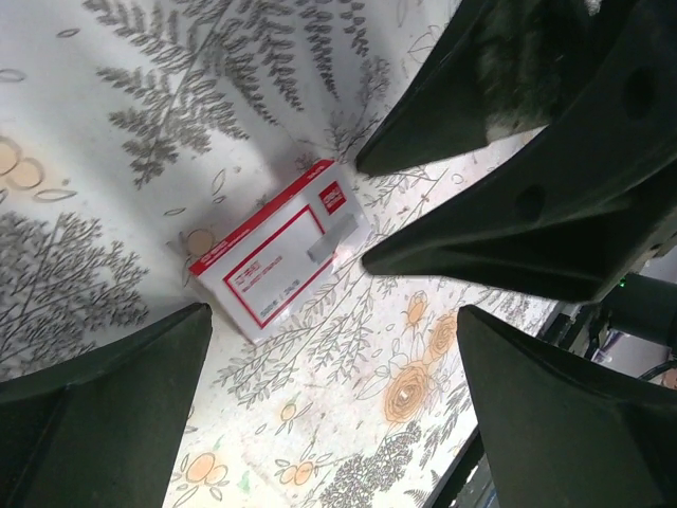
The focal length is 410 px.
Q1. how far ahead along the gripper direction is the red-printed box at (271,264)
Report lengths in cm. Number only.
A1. 1.4

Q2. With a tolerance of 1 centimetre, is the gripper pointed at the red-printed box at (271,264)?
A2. no

